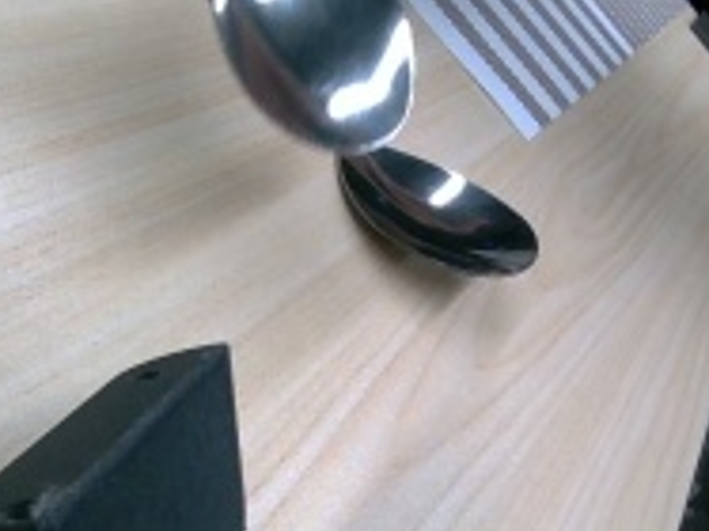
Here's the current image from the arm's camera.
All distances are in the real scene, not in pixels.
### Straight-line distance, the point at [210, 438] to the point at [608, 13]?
34.8cm

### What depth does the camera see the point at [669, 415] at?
22.1cm

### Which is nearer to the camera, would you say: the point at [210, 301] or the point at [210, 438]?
the point at [210, 438]

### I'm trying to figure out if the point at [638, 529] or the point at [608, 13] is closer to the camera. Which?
the point at [638, 529]

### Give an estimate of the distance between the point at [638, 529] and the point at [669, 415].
4.6cm

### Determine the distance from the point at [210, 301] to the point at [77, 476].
8.7cm

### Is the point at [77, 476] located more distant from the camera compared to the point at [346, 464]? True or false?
false

